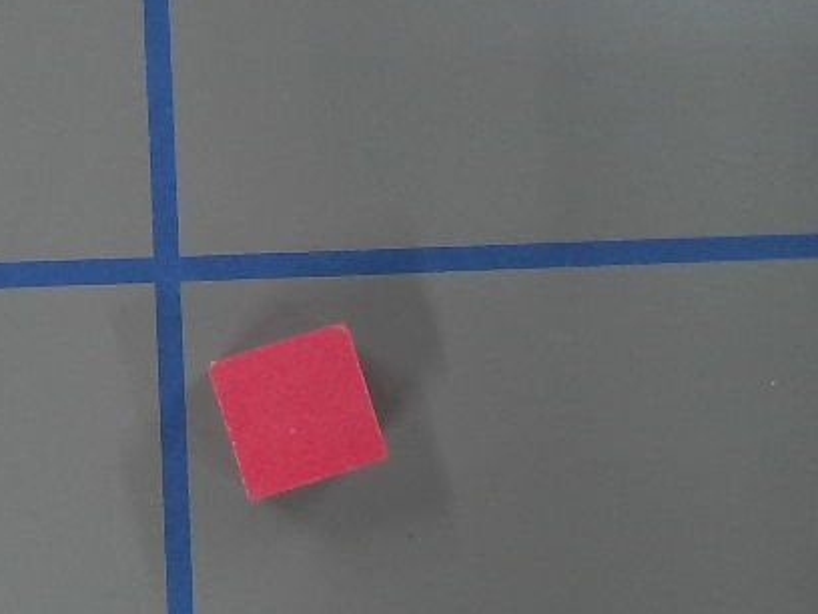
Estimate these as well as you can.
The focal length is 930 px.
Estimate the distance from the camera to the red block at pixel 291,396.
31.2 centimeters.
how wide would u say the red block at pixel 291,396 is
4.8 centimeters.
